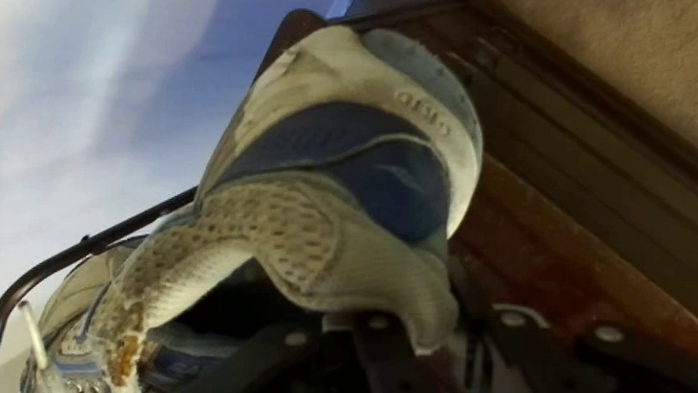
<question>whats closer to the camera the surface at 486,243 or the surface at 205,122</question>
<answer>the surface at 486,243</answer>
<question>Can you tell me which is farther away, the surface at 555,213 or the surface at 78,164?</question>
<answer>the surface at 78,164</answer>
<question>Looking at this photo, what's the depth of the surface at 204,50 in cm?</question>
<answer>114.7 cm</answer>
<question>Given the surface at 546,12 and the surface at 313,386, return the one closer to the camera.</question>
<answer>the surface at 313,386</answer>
<question>How distant is the surface at 204,50 from the surface at 313,386 in cm?</question>
<answer>111.7 cm</answer>
